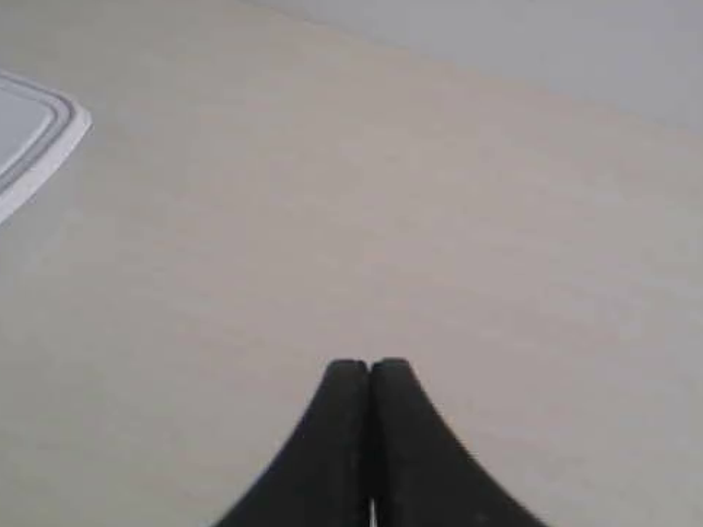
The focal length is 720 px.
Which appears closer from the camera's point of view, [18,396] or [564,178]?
[18,396]

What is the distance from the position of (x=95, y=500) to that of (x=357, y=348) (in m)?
0.14

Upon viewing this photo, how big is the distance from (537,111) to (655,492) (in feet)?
1.29

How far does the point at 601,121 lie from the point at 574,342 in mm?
330

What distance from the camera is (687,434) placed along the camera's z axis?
38.6 centimetres

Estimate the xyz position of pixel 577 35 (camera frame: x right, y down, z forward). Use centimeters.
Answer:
(20.8, -21.0, 64.9)

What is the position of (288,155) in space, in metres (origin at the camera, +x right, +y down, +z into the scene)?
(-0.043, -0.075, 0.494)

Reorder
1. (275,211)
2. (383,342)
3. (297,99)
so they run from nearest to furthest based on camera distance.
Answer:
(383,342) → (275,211) → (297,99)

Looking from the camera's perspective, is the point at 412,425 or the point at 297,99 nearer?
the point at 412,425

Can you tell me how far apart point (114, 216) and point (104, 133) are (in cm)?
8.4

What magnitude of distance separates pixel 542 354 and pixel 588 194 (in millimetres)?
204

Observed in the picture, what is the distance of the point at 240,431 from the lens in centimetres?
31.9

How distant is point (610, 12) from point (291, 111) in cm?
31.2

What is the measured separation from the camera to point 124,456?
0.30m

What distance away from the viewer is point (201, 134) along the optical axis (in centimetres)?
48.5

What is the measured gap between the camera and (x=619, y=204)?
1.838ft

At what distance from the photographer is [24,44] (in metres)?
0.52

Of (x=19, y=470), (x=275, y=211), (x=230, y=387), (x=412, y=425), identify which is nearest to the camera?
(x=412, y=425)

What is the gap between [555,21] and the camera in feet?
2.11

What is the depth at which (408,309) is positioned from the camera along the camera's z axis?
0.41m

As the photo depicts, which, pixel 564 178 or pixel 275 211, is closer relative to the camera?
pixel 275 211

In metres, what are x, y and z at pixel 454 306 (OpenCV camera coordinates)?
(0.060, 0.025, 0.417)

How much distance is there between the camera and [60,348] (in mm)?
328
